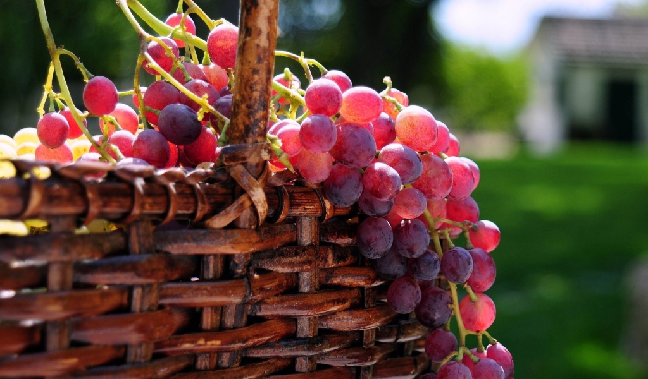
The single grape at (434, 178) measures 19 millimeters across.
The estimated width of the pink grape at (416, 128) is 19 millimeters.
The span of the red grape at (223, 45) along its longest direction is 21 millimeters.
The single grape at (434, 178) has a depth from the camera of 443 millimeters.
